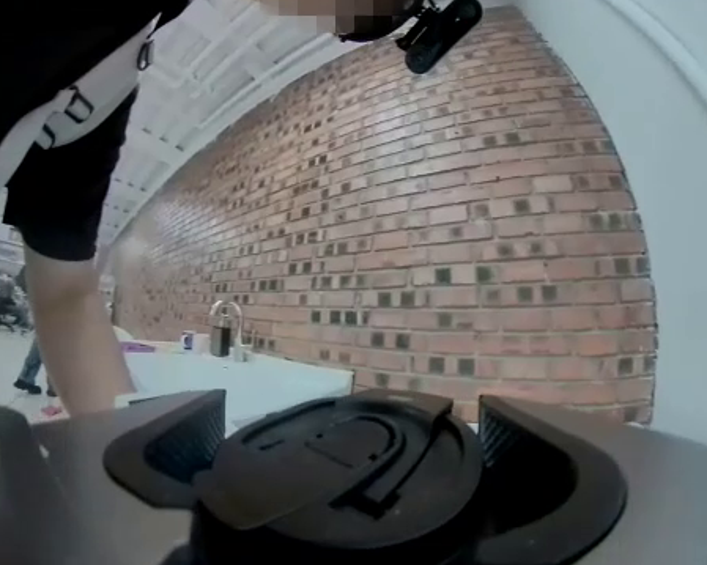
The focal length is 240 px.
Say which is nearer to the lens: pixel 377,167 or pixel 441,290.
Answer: pixel 441,290
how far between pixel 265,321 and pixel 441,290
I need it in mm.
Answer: 696
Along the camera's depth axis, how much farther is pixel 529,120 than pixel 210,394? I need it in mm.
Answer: 480
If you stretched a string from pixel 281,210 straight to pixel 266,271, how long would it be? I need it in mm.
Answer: 284
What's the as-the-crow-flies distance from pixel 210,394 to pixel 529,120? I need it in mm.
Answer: 950
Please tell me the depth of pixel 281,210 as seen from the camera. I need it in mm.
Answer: 1016
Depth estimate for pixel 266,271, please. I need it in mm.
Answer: 990
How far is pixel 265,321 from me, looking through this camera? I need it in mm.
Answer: 942
